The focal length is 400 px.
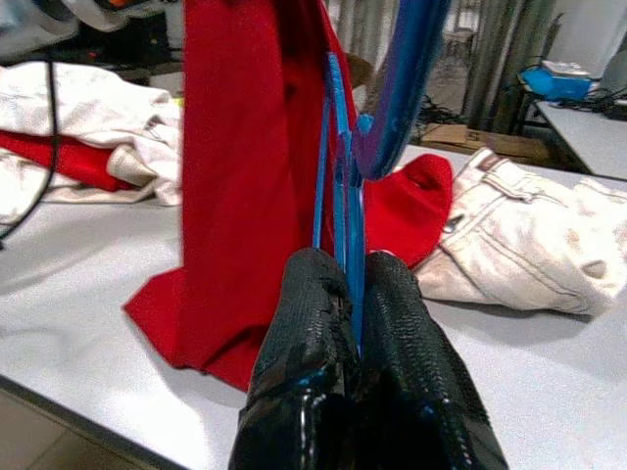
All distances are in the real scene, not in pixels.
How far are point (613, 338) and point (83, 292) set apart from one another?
470 millimetres

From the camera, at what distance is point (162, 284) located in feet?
1.13

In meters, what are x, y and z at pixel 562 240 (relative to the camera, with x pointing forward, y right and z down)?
(0.323, 0.209, 0.008)

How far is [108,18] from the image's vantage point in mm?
236

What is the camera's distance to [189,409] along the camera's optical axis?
0.26 m

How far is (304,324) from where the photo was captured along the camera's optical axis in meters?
0.06

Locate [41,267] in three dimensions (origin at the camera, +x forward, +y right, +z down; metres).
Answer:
(0.381, -0.259, 0.036)

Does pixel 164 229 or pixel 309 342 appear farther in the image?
pixel 164 229

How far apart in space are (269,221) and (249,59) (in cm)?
9.3

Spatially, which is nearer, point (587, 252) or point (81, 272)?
point (587, 252)

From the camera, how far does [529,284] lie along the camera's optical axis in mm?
323

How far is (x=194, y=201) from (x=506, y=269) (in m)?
0.26

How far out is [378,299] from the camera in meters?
0.07

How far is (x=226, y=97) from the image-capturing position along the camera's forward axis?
0.22 meters

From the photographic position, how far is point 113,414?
252mm

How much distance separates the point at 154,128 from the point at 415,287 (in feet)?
1.83

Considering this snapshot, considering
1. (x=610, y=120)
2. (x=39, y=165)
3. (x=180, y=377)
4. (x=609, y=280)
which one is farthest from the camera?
(x=610, y=120)

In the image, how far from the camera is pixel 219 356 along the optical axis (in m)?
0.28

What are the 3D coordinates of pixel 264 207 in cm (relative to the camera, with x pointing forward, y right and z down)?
(24.0, -2.8, -1.4)

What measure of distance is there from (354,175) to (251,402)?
5.3 centimetres

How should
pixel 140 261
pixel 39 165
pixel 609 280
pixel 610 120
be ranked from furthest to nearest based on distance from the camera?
pixel 610 120 > pixel 39 165 > pixel 140 261 > pixel 609 280

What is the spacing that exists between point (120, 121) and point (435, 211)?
0.43m
